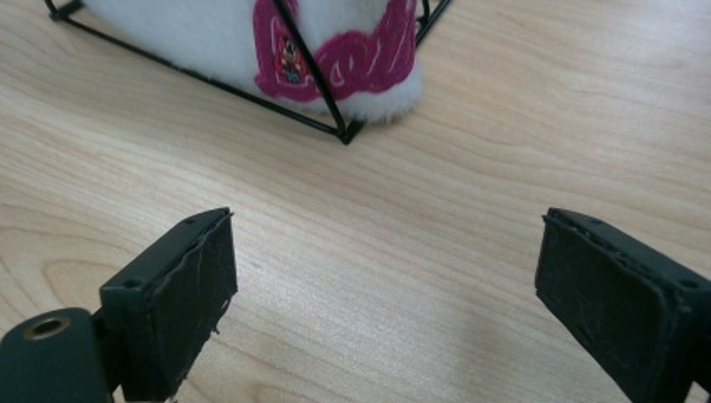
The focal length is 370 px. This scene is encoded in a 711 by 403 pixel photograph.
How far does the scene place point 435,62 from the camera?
7.36 inches

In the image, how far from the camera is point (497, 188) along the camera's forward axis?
5.80 inches

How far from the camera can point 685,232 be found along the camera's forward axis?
5.44 inches

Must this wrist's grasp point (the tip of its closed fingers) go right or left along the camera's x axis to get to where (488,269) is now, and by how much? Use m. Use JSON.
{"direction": "right", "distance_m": 0.039}

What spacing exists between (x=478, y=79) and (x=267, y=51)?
10.3 cm

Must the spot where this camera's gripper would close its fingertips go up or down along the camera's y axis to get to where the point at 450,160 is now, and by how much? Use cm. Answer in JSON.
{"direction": "up", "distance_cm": 2.4}

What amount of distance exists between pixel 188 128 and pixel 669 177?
8.20 inches

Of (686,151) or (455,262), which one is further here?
(686,151)

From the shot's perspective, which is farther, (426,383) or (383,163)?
(383,163)

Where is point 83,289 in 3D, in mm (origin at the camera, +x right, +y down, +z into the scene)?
(-94, 31, 126)

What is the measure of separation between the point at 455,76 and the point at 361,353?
5.41 inches

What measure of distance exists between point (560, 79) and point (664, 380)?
0.16 metres

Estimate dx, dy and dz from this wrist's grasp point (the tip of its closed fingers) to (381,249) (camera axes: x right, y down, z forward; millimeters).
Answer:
(1, 11, 22)

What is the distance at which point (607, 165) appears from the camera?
6.07 inches

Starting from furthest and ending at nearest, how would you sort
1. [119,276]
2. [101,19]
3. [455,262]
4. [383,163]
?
[101,19] → [383,163] → [455,262] → [119,276]

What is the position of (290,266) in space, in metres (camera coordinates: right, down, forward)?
(-0.023, 0.023, 0.131)

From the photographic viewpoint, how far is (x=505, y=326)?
0.394 ft

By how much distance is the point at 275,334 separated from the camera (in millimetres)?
118

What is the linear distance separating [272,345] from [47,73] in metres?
0.18

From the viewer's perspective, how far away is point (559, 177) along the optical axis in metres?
0.15

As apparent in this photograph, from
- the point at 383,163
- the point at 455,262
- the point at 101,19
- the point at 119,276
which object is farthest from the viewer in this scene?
the point at 101,19

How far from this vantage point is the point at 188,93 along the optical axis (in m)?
0.18

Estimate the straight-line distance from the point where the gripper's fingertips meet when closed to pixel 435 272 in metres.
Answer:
0.03

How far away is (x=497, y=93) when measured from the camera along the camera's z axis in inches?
6.91

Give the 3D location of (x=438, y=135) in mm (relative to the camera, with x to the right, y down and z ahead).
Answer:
(37, -29, 162)

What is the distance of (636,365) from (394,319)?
2.67 inches

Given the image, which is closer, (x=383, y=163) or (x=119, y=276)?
(x=119, y=276)
